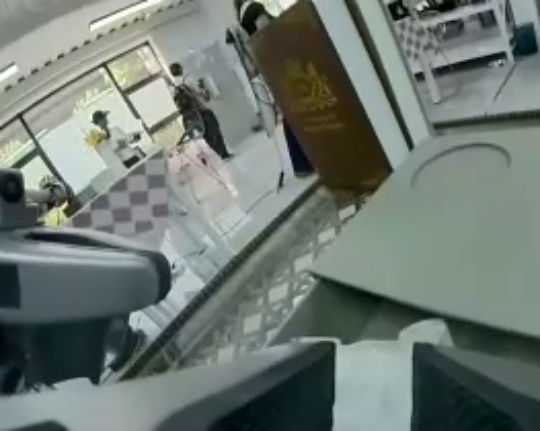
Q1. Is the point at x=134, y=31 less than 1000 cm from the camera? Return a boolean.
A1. True

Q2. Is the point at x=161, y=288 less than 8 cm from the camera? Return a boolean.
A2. False

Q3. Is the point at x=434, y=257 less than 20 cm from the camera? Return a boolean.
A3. True

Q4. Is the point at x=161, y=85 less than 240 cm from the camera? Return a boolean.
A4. False

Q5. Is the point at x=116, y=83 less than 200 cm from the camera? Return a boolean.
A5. False

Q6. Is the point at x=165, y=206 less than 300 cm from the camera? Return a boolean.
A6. True

